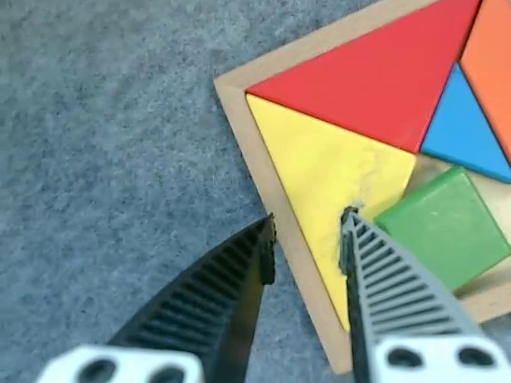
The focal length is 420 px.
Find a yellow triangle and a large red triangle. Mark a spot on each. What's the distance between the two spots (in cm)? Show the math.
Yellow triangle: pixel (333, 169), depth: about 15.1 cm
Large red triangle: pixel (375, 86), depth: about 15.1 cm
Offset in the image plane: about 3.3 cm
Depth offset = 15.1 - 15.1 = 0.0 cm
Distance = sqrt(offset in the image plane^2 + depth offset^2) = sqrt(3.3^2 + 0.0^2) = 3.3 cm
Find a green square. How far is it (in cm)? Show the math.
Position in the image: (443, 221)
Opposite edges: (416, 191), (474, 277)
Size in pixels = sqrt((474 - 416)^2 + (277 - 191)^2) = 104 px
Physical size: about 3.4 cm
Distance from the camera = focal length * physical size / size in pixels = 420 * 3.4 / 104 = 13.7 cm
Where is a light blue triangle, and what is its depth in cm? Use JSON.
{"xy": [460, 136], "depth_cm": 14.5}
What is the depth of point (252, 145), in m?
0.16
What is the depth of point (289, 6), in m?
0.17
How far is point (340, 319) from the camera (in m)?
0.15
